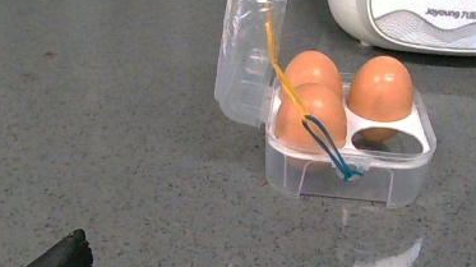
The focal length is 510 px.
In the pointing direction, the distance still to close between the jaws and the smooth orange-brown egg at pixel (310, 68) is 0.227 m.
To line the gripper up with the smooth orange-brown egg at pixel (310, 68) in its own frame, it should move 0.028 m right and 0.052 m down.
